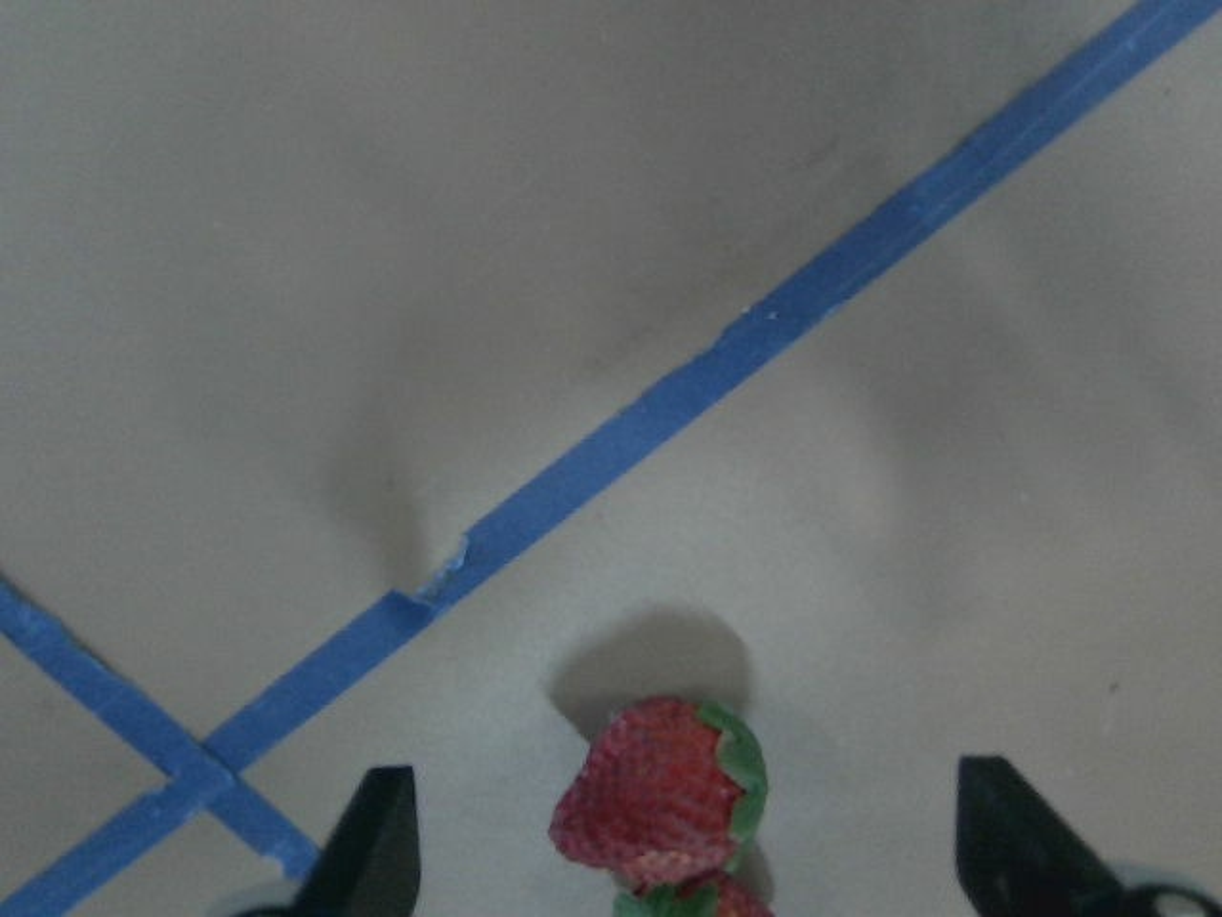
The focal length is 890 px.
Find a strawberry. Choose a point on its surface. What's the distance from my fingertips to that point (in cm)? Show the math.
Where the fingertips would meet: at (681, 781), depth ≈ 16.0 cm
Strawberry: at (663, 803), depth ≈ 15.1 cm
Forward = object depth - fingertip depth = 15.1 - 16.0 = -0.9 cm
Right of the fingertips ≈ -0.4 cm
Down from the fingertips ≈ 0.0 cm
Distance = sqrt(forward^2 + right^2 + down^2) = sqrt((-0.9)^2 + (-0.4)^2 + 0.0^2) = 1.0 cm
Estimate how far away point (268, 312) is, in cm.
14.6
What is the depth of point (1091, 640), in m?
0.180
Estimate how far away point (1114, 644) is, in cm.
18.1
